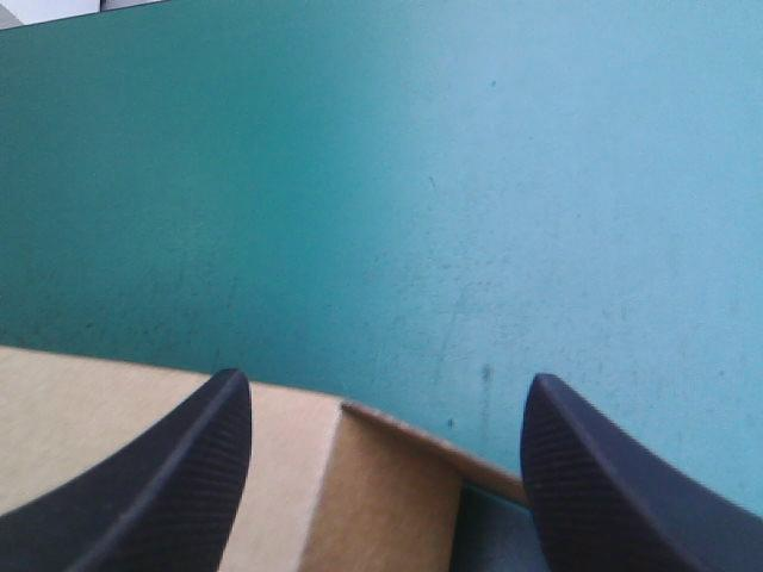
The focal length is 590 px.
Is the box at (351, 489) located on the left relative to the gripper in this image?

Yes.

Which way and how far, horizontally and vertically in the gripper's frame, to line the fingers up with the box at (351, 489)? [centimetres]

1cm to the left, then 9cm down.

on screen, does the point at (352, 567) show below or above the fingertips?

Below.

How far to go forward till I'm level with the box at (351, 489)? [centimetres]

7cm.

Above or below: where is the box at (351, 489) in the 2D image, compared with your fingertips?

Below.

